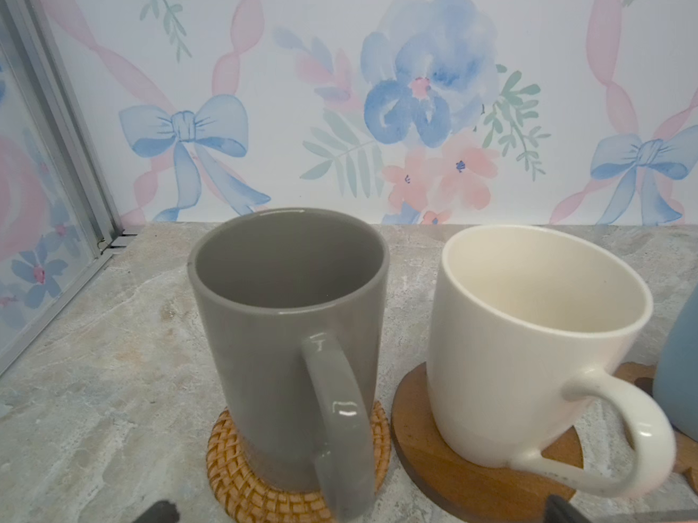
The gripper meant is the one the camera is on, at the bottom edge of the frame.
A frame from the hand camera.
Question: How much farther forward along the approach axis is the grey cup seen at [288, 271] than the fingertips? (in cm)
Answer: 10.4 centimetres

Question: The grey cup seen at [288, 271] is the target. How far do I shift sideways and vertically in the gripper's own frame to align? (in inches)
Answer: left 1.3 inches; up 1.0 inches

